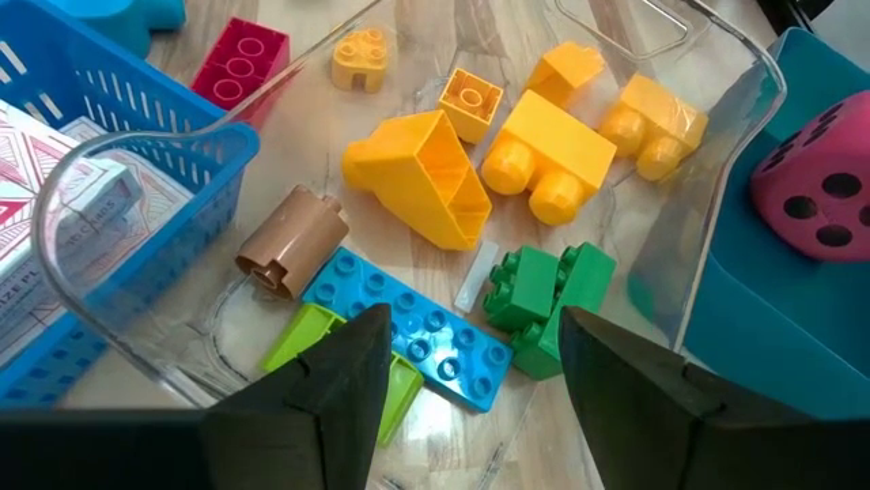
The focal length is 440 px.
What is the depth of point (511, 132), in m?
0.240
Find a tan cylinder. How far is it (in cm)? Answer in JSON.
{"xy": [291, 245], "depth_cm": 18.3}
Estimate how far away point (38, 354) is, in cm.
12.5
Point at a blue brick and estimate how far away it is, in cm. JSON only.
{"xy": [460, 358], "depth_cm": 20.1}
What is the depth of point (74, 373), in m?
0.158
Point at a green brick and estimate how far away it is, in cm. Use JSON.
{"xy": [518, 301], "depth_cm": 19.8}
